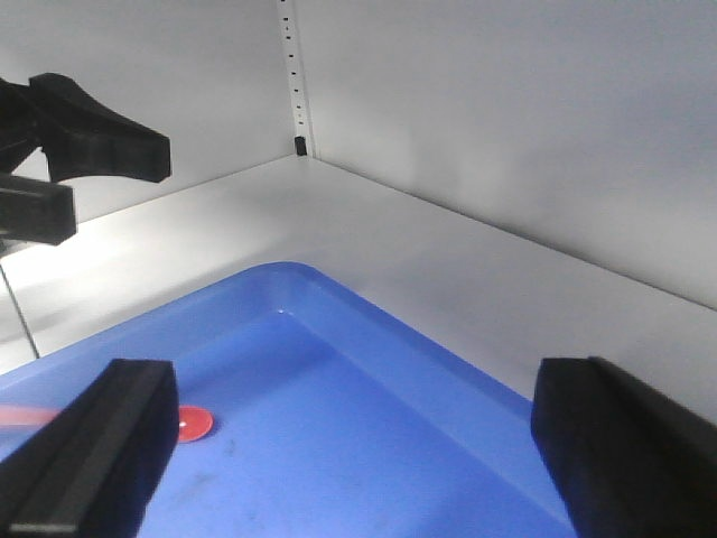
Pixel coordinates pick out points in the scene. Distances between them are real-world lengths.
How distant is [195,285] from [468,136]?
0.850ft

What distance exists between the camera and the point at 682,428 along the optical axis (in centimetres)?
8.1

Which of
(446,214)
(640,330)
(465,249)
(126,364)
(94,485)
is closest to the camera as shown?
(94,485)

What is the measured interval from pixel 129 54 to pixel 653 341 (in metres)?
0.510

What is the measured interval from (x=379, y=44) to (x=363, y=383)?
34.2 centimetres

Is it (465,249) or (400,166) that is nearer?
(465,249)

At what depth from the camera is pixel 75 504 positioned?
0.068 m

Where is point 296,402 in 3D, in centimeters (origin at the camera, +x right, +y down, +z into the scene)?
(-3.4, 8.4, 30.6)

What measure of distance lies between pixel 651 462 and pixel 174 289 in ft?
1.315

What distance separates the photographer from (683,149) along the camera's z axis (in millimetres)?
342

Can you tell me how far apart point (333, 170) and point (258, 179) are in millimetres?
86

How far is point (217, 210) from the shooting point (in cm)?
56.4

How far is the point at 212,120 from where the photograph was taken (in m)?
0.617

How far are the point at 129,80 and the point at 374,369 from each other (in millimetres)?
404

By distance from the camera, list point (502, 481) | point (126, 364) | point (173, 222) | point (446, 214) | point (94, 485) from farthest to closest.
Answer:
point (173, 222)
point (446, 214)
point (502, 481)
point (126, 364)
point (94, 485)

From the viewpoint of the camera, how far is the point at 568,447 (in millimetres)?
94

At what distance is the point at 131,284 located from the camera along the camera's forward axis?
0.448 m

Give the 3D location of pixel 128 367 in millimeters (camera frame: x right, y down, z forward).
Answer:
(-42, 21, 101)

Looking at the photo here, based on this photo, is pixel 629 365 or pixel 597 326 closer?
pixel 629 365

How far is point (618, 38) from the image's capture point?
0.348 meters

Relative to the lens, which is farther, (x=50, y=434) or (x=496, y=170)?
(x=496, y=170)

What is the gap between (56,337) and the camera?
39.1cm

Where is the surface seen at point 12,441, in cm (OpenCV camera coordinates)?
(-18.6, 10.2, 30.0)
